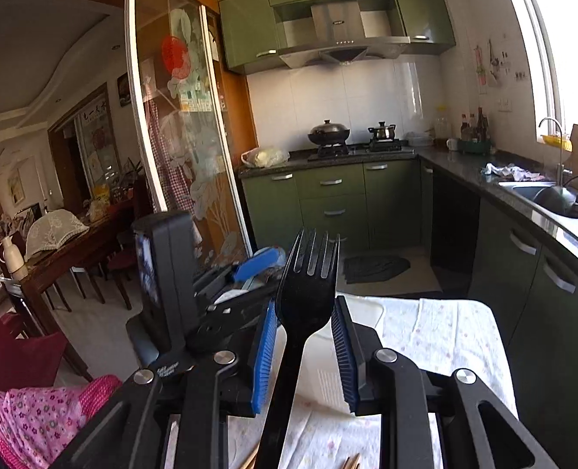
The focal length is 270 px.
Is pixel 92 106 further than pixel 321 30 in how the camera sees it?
Yes

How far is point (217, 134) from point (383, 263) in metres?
1.489

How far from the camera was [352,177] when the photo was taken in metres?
1.735

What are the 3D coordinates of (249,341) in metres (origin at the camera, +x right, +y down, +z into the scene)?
(-0.014, 0.038, 0.089)

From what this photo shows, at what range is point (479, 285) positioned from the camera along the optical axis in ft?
2.783

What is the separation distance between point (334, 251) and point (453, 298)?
1.361m

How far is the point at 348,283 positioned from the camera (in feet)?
5.774

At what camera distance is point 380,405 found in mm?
61

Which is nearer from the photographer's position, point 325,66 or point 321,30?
point 321,30

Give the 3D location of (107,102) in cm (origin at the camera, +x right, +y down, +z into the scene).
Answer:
(-220.3, -160.8, 238.0)

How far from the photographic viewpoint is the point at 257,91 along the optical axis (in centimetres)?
211.0

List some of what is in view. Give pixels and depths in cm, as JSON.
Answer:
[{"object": "cloth-covered counter", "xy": [454, 338], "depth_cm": 34.6}, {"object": "black plastic fork", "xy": [309, 299], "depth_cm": 11.8}]

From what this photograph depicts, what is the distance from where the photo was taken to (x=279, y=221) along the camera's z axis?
1976 mm

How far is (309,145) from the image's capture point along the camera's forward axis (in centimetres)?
223.0

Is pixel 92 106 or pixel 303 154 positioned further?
pixel 92 106

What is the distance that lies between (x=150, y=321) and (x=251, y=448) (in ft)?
0.767

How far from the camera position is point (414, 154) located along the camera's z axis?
5.179 ft

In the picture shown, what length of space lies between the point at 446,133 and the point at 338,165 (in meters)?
1.079
